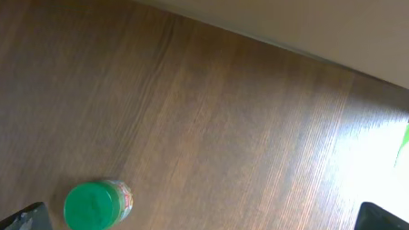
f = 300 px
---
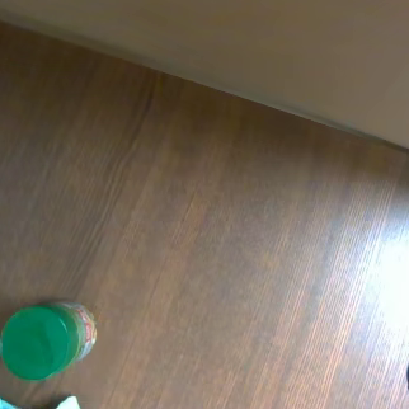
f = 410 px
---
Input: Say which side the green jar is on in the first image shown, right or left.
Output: left
